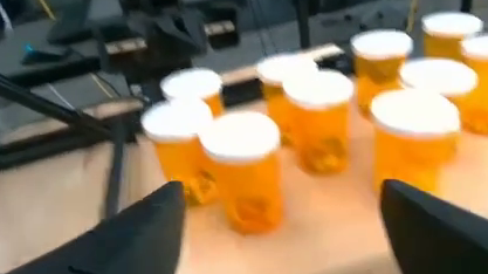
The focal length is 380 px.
Robot self-check: advance 20 cm in gripper direction; still short of the white cap at pixel (239,139)?
No
How big is the sideways gap from the hand to the white cap at pixel (239,139), and which way in centimetres?
Left 1.9 cm
